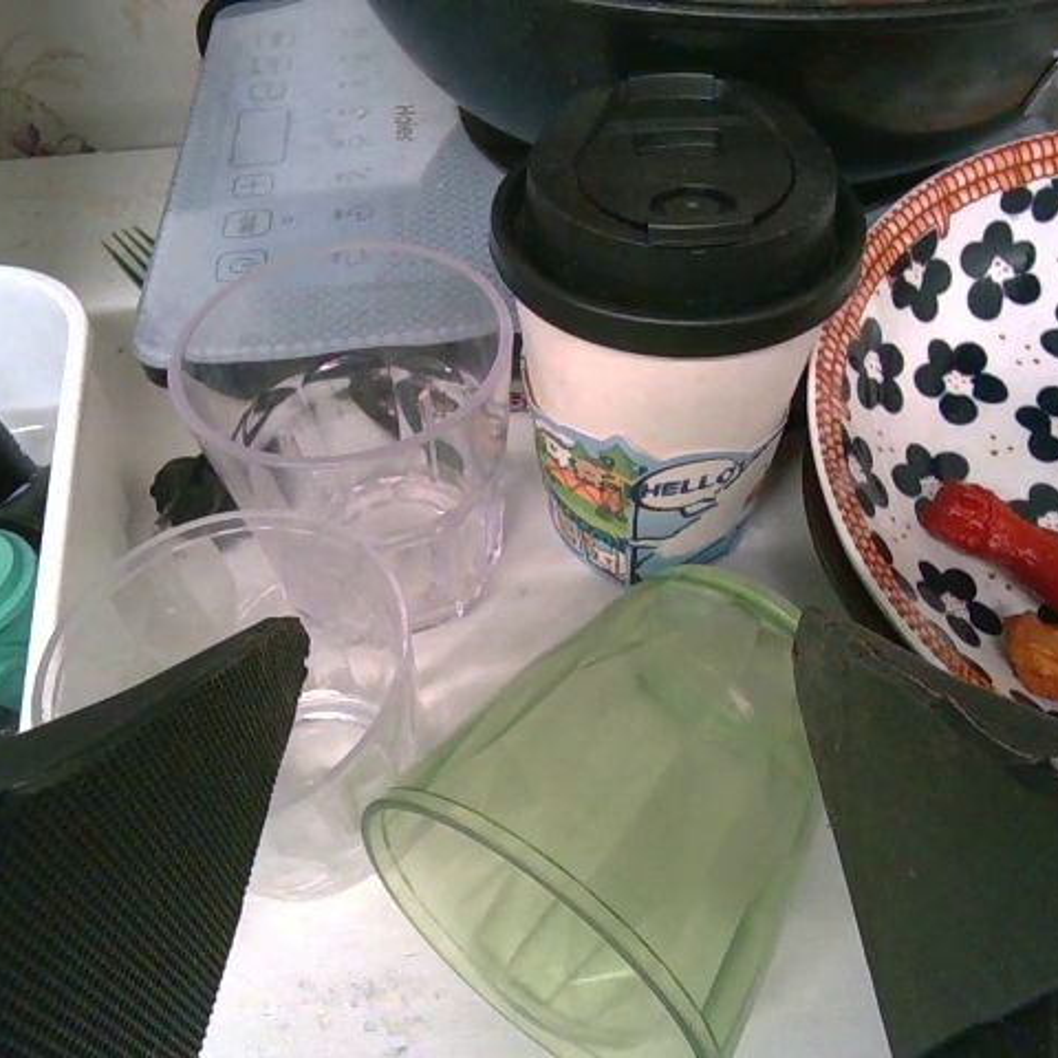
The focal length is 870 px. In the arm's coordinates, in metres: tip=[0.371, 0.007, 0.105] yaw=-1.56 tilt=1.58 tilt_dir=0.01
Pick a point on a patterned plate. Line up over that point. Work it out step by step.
Patterned plate: at (1039, 336)
Going straight down, the gripper lands at: (526, 731)
Gap right in the image ≈ 0.153 m
Gap up in the image ≈ 0.131 m
Image right, in the arm's axes = (cos(yaw), sin(yaw)) = (cos(-1.56), sin(-1.56)) = (0.011, -1.000)
Image up, in the arm's axes = (-sin(yaw), cos(yaw)) = (1.000, 0.011)
Move = gap right × image right + gap up × image up = 0.153 × (0.011, -1.000) + 0.131 × (1.000, 0.011) = (0.133, -0.152) m
Target = tip + move = (0.371, 0.007) + (0.133, -0.152) = (0.504, -0.145) m
Length of the move = √(0.133² + (-0.152)²) = 0.202 m
Already lined up (within 0.02 m)? 0.202 ≥ 0.02, so no
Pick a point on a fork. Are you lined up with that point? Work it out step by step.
Fork: at (128, 236)
Going straight down, the gripper lands at: (526, 731)
Gap right in the image ≈ -0.183 m
Gap up in the image ≈ 0.264 m
Image right, in the arm's axes = (cos(yaw), sin(yaw)) = (cos(-1.56), sin(-1.56)) = (0.011, -1.000)
Image up, in the arm's axes = (-sin(yaw), cos(yaw)) = (1.000, 0.011)
Move = gap right × image right + gap up × image up = -0.183 × (0.011, -1.000) + 0.264 × (1.000, 0.011) = (0.262, 0.186) m
Target = tip + move = (0.371, 0.007) + (0.262, 0.186) = (0.633, 0.193) m
Length of the move = √(0.262² + 0.186²) = 0.321 m
Lined up (within 0.02 m)? 0.321 ≥ 0.02, so no
